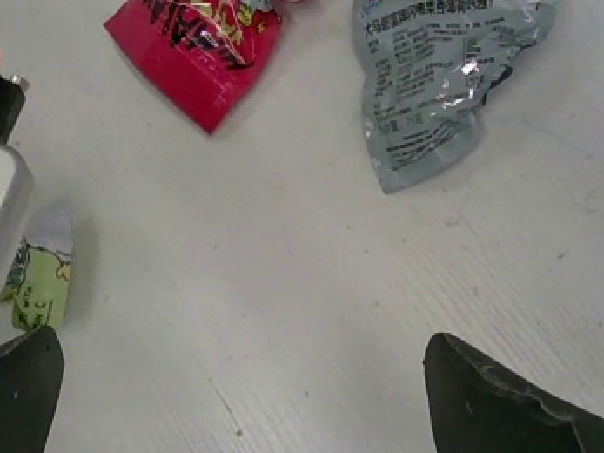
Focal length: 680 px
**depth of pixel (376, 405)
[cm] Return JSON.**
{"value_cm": 29.2}

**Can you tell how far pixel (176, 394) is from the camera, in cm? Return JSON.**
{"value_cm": 30.6}

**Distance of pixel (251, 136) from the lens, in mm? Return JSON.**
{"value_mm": 326}

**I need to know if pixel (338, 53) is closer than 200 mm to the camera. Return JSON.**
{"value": false}

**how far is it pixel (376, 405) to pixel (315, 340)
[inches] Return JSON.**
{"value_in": 1.5}

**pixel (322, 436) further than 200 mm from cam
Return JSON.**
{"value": true}

